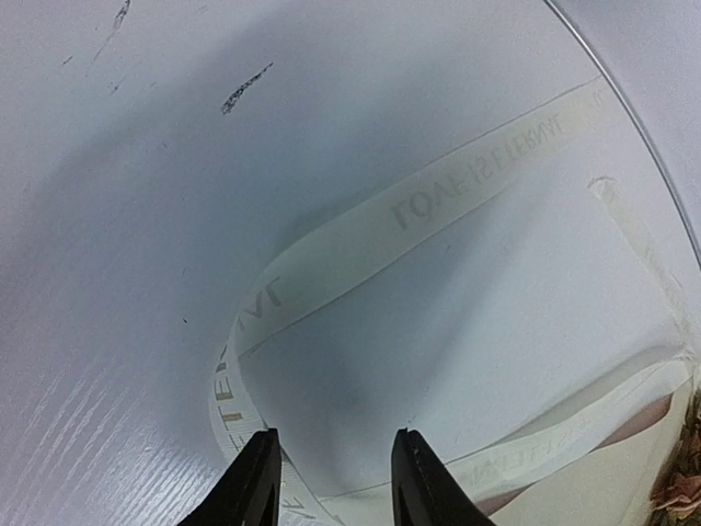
does the spot at (662, 221) exceed 0.09 meters in distance from the camera
Answer yes or no. Answer: Yes
Need depth of the spot at (231, 67) from the camera. Tell me briefly. Answer: Depth: 0.118 meters.
Please tell me the depth of the spot at (585, 46) as seen from the camera. Tell me briefly. Answer: 0.187 meters.
